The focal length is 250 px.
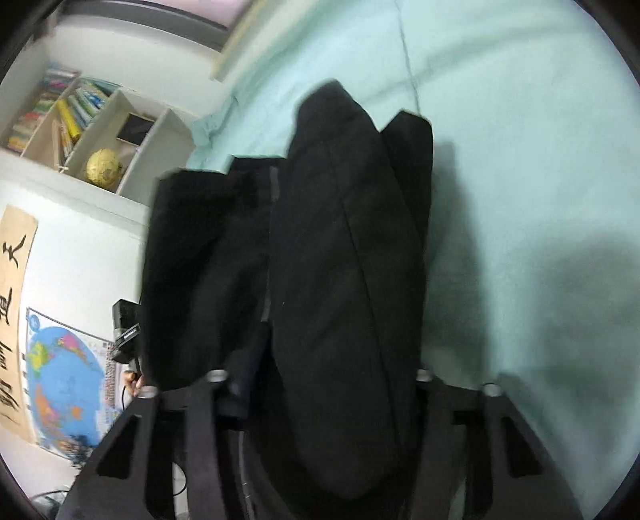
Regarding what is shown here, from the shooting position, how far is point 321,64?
447 mm

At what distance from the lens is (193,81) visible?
0.800 m

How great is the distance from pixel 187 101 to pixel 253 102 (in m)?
0.477

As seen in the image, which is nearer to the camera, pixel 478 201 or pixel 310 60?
pixel 478 201

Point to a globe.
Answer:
(103,166)

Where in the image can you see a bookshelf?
[72,116]

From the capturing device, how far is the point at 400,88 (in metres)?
0.231

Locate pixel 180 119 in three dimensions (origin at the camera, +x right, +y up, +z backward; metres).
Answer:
(-0.784, 0.817, -1.039)

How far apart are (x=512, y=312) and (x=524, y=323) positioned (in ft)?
0.034

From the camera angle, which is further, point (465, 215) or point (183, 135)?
point (183, 135)

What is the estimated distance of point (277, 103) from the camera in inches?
22.97

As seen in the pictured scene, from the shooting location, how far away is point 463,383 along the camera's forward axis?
0.115m

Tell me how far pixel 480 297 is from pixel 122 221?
1267 millimetres

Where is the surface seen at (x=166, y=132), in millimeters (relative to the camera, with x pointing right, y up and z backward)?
(-863, 749, -1037)

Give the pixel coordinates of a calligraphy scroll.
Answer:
(16, 280)

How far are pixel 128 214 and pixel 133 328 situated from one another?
76.5 centimetres

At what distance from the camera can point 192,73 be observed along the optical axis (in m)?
0.751

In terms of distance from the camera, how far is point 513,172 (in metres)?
0.118

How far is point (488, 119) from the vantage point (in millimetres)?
137

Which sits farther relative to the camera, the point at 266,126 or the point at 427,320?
the point at 266,126
